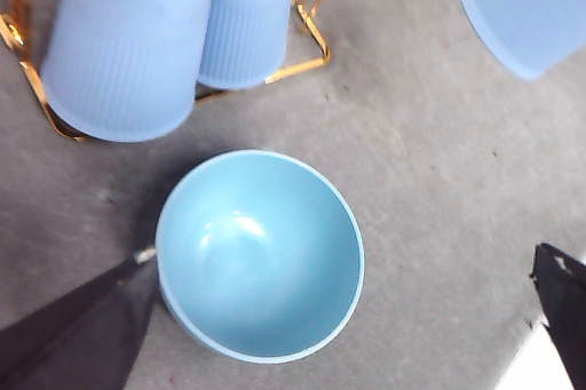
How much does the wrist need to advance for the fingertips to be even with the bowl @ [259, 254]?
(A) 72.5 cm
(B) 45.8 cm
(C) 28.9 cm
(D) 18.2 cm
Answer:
(D) 18.2 cm
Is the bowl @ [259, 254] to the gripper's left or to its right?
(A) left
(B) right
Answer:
(A) left
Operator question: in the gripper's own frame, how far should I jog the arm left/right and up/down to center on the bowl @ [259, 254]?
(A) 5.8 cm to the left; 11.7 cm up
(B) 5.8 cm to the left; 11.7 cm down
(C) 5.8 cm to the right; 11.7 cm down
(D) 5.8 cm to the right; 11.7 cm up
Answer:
(B) 5.8 cm to the left; 11.7 cm down
